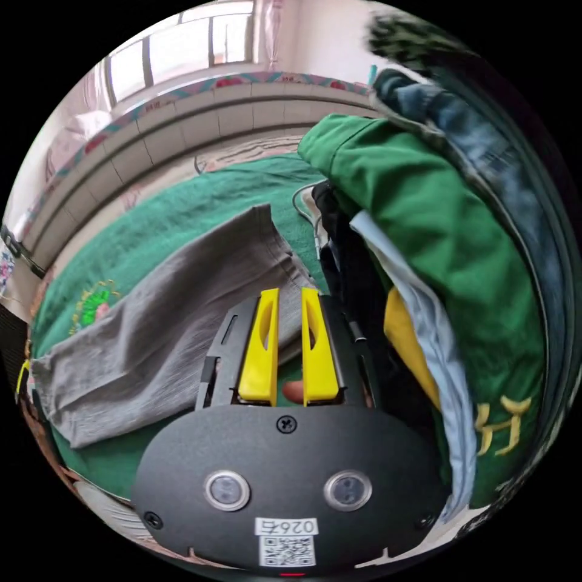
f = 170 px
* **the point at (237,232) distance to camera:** 30.2 centimeters
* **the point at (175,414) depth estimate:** 22.7 centimeters
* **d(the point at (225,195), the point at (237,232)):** 25.4 centimeters
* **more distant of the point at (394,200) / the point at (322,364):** the point at (394,200)
